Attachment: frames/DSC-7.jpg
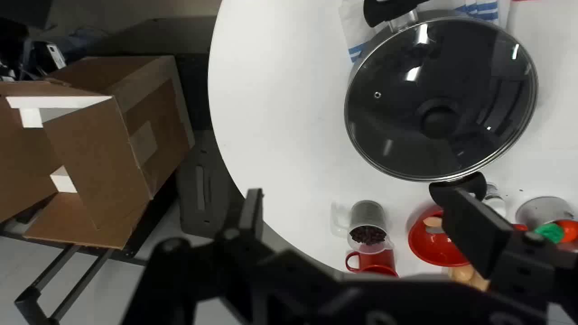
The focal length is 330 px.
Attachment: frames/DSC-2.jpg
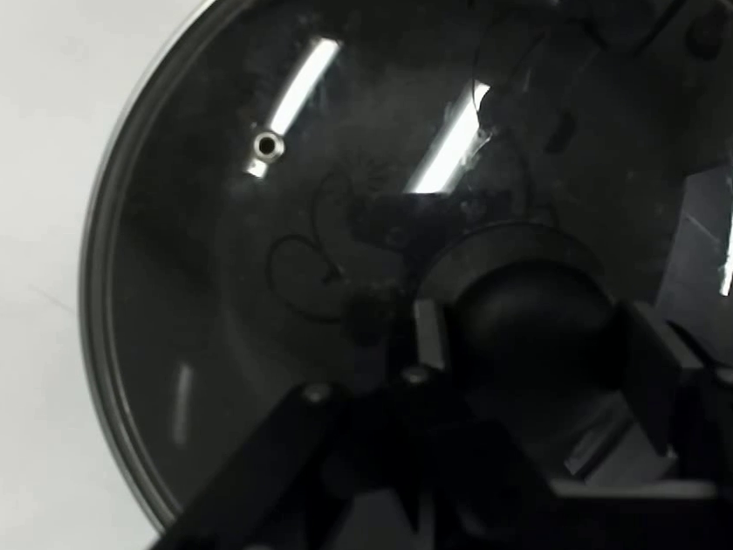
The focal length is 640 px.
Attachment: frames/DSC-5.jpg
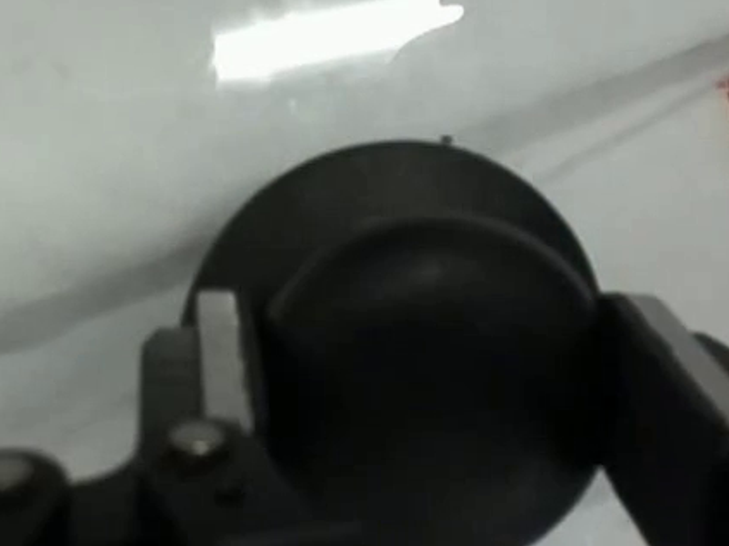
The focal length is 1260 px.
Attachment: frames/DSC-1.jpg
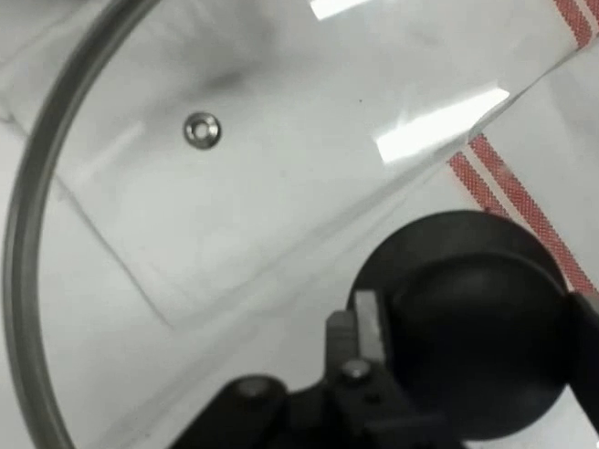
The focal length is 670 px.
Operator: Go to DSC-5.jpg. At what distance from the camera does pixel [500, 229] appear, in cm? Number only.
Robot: 16.1
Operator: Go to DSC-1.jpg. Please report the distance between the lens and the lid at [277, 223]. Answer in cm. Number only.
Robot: 32.6
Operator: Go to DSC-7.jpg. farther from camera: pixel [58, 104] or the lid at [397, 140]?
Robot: pixel [58, 104]
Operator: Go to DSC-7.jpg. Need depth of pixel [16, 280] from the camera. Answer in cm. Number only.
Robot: 161.8
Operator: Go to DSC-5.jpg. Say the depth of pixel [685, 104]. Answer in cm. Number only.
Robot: 23.1
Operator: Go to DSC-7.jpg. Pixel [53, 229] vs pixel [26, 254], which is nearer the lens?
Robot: pixel [53, 229]
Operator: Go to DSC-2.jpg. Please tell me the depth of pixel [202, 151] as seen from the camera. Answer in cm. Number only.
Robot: 20.4
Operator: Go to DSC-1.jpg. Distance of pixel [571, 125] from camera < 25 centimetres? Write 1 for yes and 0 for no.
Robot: 0
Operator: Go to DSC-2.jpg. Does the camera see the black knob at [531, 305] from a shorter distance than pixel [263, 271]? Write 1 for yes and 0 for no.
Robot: 1
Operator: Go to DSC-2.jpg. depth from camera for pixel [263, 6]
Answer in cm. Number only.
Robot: 19.0
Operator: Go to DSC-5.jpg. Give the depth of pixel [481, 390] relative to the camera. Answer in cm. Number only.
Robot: 15.8
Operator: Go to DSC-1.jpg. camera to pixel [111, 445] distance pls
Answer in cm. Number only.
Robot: 31.9
